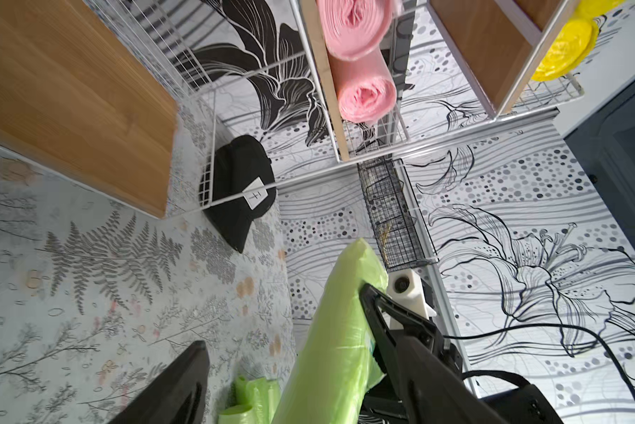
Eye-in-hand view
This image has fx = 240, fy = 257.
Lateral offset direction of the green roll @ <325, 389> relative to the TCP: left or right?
Right.
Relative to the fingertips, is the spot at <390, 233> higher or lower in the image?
Higher.
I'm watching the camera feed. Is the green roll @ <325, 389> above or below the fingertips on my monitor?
Below.
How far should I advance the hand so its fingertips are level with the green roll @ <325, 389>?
Approx. 2.7 cm.
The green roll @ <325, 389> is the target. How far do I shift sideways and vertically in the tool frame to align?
1.6 cm right, 7.7 cm down.
